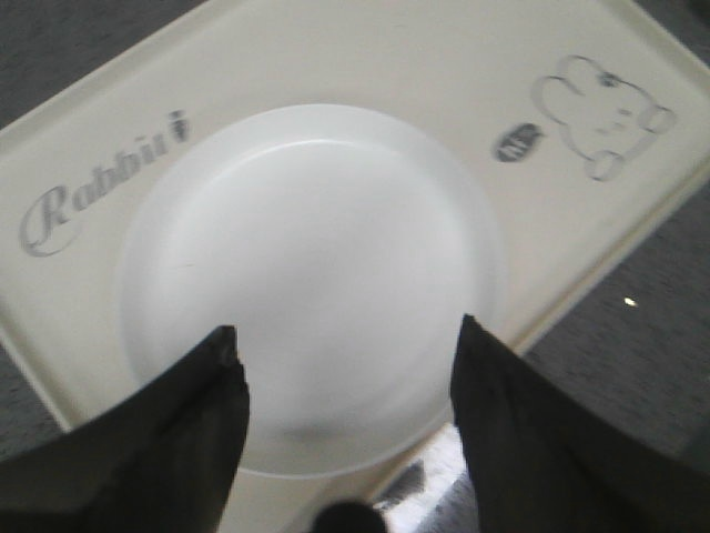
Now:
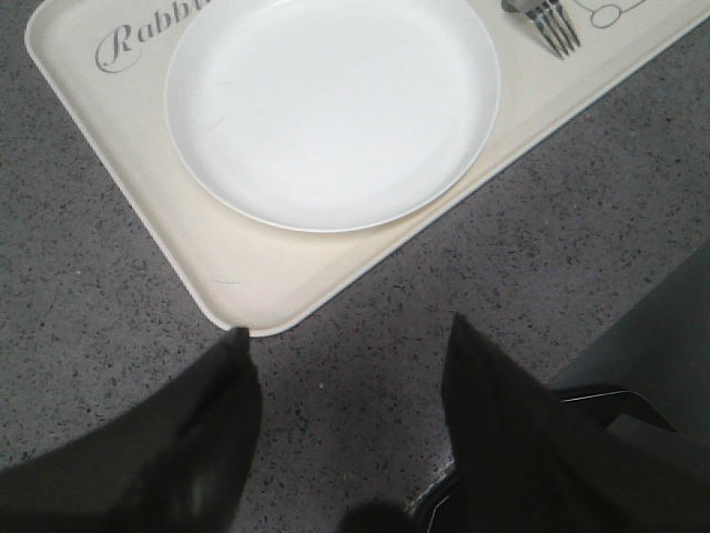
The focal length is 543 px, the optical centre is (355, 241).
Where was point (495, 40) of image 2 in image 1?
[489, 197]
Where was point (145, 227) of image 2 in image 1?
hidden
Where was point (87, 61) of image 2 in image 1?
[11, 241]
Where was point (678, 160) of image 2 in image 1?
[687, 337]
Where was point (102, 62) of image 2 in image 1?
[30, 242]
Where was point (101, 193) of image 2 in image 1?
[48, 423]
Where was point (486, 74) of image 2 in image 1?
[487, 252]
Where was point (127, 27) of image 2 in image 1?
[60, 189]
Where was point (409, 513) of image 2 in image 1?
out of view
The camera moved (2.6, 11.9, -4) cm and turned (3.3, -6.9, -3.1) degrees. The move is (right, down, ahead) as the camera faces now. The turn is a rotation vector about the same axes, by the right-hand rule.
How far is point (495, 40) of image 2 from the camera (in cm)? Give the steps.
Same point in image 1: (489, 197)
Lens distortion: small
With the camera's turn undone = (489, 197) rotated by (-3.3, 6.9, 3.1) degrees = (562, 237)
Parallax in y = 237 - 40 = 197 px
Pixels from centre = 237 - 241 = -4 px
Depth = (focal length * move down - pixels from centre * move ahead) / parallax = (543 * 11.9 - (-4) * (-4)) / 197 = (6461.7 - 16) / 197 = 6445.7 / 197 = 32.7 cm
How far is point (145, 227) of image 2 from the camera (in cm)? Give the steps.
Same point in image 1: hidden, so can't triangulate
Depth ≈ 29.6 cm
